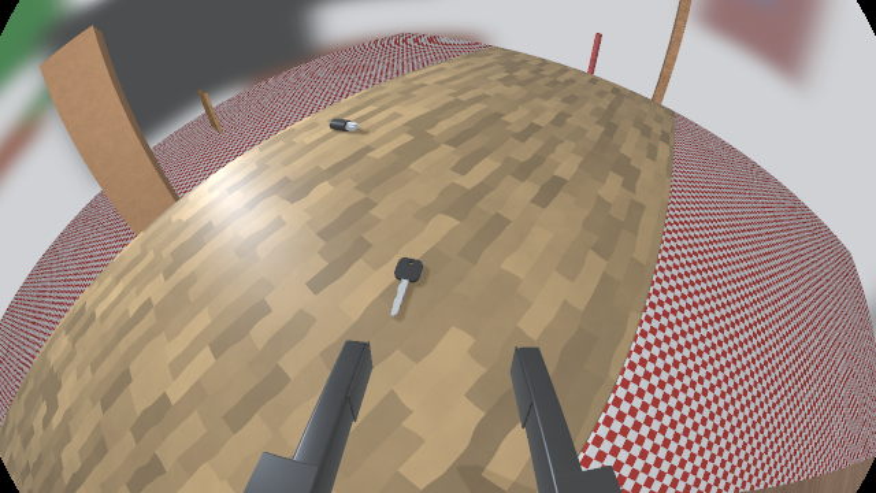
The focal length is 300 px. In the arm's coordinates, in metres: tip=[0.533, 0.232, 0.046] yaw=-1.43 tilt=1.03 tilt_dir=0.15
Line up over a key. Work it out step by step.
Key: pixel (407, 277)
Where the gripper would land if lowered vertically: (441, 377)
Gap right in the image ~ -0.030 m
Gap up in the image ~ 0.077 m
Image right, in the arm's axes = (cos(yaw), sin(yaw)) = (cos(-1.43), sin(-1.43)) = (0.140, -0.990)
Image up, in the arm's axes = (-sin(yaw), cos(yaw)) = (0.990, 0.140)
Move = gap right * image right + gap up * image up = -0.030 * (0.140, -0.990) + 0.077 * (0.990, 0.140) = (0.072, 0.040) m
Goal = tip + move = (0.533, 0.232) + (0.072, 0.040) = (0.605, 0.272) m
Distance to move = sqrt(0.072**2 + 0.040**2) = 0.082 m
Lined up before moving (within 0.02 m)? 0.082 >= 0.02, so no
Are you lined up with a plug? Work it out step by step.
Plug: pixel (342, 125)
Where the gripper would land if lowered vertically: (441, 377)
Gap right in the image ~ -0.148 m
Gap up in the image ~ 0.312 m
Image right, in the arm's axes = (cos(yaw), sin(yaw)) = (cos(-1.43), sin(-1.43)) = (0.140, -0.990)
Image up, in the arm's axes = (-sin(yaw), cos(yaw)) = (0.990, 0.140)
Move = gap right * image right + gap up * image up = -0.148 * (0.140, -0.990) + 0.312 * (0.990, 0.140) = (0.288, 0.190) m
Goal = tip + move = (0.533, 0.232) + (0.288, 0.190) = (0.821, 0.422) m
Distance to move = sqrt(0.288**2 + 0.190**2) = 0.345 m
Lined up (within 0.02 m)? 0.345 >= 0.02, so no
